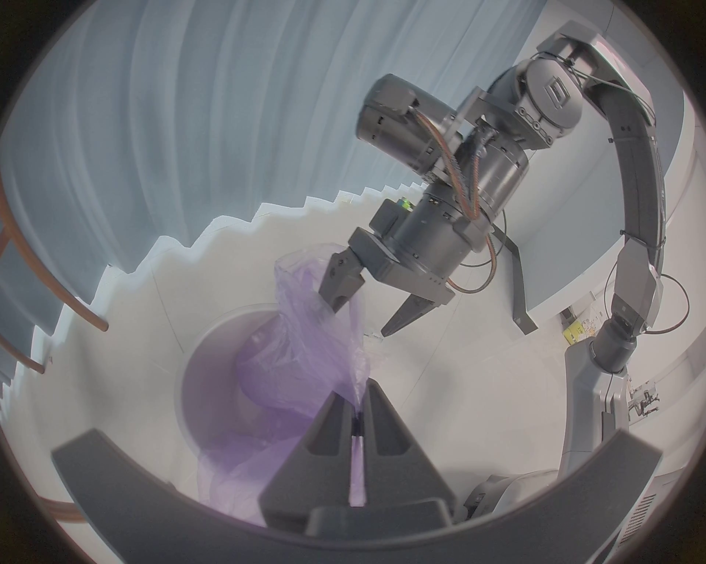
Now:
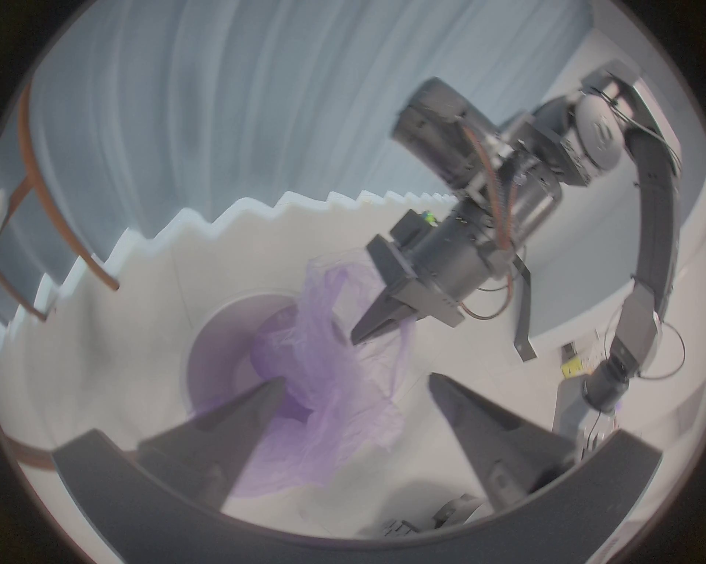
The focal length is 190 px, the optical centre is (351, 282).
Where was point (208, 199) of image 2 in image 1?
[183, 222]
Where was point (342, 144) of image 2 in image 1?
[310, 147]
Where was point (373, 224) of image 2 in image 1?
[354, 221]
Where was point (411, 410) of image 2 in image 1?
[422, 402]
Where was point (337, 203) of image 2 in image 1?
[315, 207]
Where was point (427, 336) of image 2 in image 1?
[426, 328]
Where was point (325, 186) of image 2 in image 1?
[300, 192]
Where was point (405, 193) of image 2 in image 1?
[382, 187]
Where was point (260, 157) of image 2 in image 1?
[229, 172]
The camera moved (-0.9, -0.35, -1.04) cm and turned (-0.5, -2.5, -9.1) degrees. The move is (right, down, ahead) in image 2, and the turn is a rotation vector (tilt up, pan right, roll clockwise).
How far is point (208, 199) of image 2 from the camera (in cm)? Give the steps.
Match in image 1: (183, 222)
Lens distortion: too large to triangulate
Depth by eye ≈ 42.7 cm
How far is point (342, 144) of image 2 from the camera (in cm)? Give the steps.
Match in image 1: (310, 147)
Lens distortion: too large to triangulate
Depth by eye ≈ 56.1 cm
